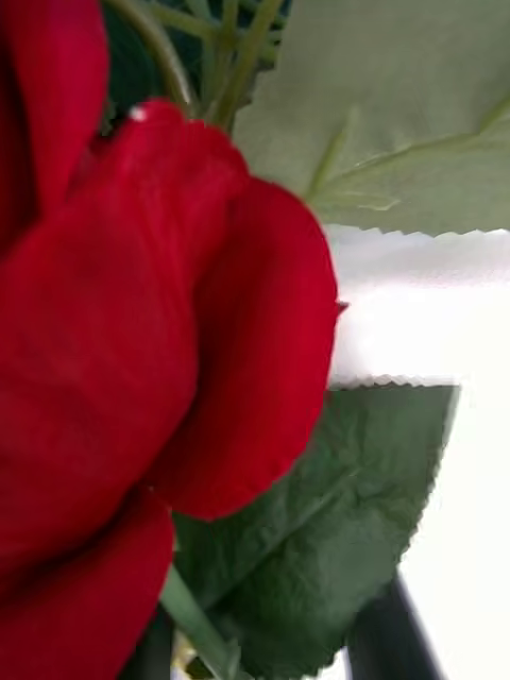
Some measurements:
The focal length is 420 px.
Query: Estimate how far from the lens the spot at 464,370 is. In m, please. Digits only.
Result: 0.096
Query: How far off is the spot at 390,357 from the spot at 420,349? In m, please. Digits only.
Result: 0.007
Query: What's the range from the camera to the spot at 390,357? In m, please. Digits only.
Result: 0.096
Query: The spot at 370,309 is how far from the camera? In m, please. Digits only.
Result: 0.095
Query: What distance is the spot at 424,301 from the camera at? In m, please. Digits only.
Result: 0.094
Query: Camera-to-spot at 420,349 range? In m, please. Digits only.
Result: 0.096
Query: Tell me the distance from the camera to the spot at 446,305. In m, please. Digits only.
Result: 0.094
